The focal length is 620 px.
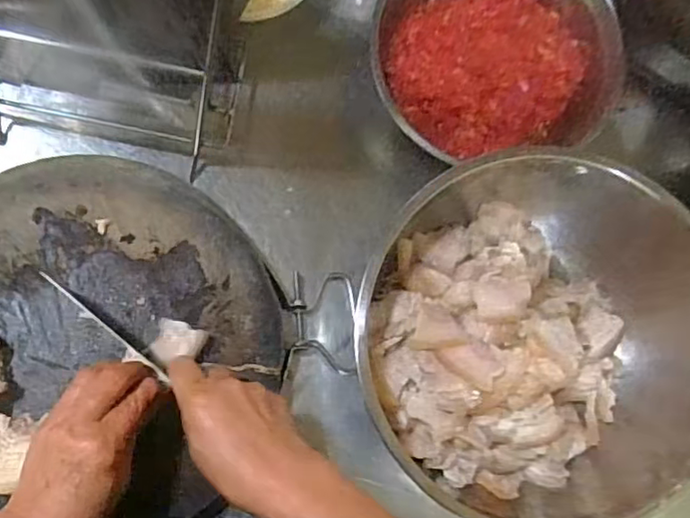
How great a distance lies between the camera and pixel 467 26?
604mm

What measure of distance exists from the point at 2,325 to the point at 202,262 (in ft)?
0.561

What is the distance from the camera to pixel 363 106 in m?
0.610

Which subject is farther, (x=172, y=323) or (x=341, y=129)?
(x=341, y=129)

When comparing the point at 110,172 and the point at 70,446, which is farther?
the point at 110,172

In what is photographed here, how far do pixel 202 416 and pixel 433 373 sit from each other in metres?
0.201

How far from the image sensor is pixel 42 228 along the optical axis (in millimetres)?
473

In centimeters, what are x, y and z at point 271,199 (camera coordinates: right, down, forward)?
(-7.0, -5.3, 57.2)

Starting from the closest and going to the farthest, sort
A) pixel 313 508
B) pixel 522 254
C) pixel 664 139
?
pixel 313 508 → pixel 522 254 → pixel 664 139

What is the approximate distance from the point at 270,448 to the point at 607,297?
0.374m

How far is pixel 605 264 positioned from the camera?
0.611 metres

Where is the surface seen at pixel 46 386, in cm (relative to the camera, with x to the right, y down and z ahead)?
(-23.8, 10.1, 45.0)

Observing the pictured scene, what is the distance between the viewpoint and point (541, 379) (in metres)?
0.510

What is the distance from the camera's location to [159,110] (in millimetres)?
556

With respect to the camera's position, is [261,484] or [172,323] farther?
[172,323]

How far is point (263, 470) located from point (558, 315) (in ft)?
0.993

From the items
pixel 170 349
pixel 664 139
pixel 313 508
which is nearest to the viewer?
pixel 313 508

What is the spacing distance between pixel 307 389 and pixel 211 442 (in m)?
0.170

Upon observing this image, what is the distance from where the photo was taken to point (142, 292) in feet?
1.609

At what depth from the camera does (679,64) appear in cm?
64.7

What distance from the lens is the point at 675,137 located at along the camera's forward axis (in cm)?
64.8

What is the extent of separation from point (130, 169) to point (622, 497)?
19.47 inches

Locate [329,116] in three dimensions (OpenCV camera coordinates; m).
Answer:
(-0.020, -0.130, 0.604)
